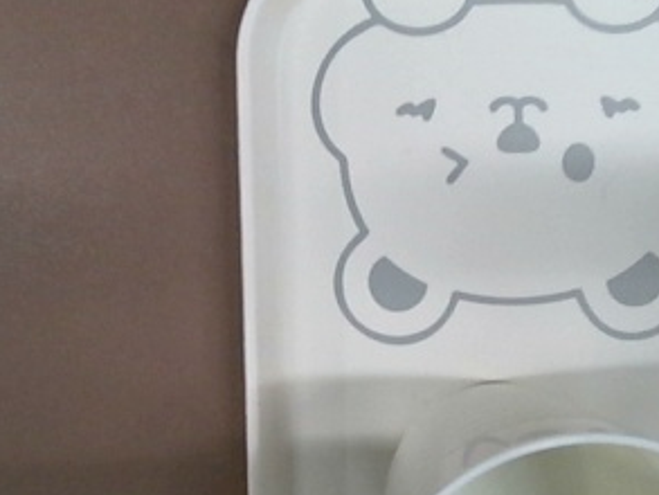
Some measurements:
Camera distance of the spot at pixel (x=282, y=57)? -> 22.0 cm or so.
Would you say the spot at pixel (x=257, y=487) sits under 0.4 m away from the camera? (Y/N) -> Y
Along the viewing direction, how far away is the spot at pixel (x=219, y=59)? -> Approximately 22.5 cm.
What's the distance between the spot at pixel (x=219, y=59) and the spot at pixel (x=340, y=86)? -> They're about 3.2 cm apart.
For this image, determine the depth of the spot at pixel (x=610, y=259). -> Looks like 22.6 cm.
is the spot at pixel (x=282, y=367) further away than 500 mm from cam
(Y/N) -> N
